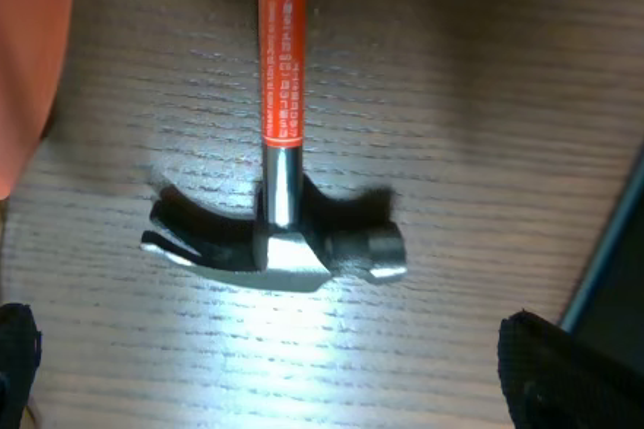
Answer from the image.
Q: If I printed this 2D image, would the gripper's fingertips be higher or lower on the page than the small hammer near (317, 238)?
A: Lower
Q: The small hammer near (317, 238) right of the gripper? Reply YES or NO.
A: YES
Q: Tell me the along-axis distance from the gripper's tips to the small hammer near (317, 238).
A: Around 0.031 metres
